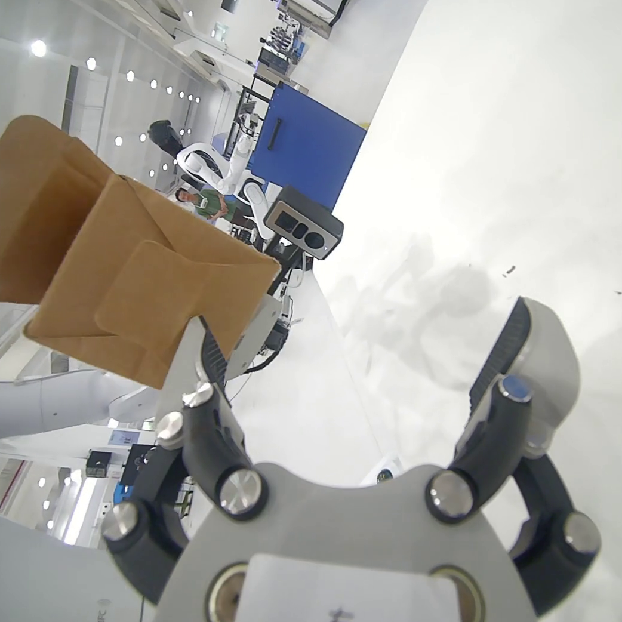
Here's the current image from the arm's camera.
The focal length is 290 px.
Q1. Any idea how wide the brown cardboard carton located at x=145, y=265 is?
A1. 8.1 cm

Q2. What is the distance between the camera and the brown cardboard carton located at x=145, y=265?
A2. 12.1 cm

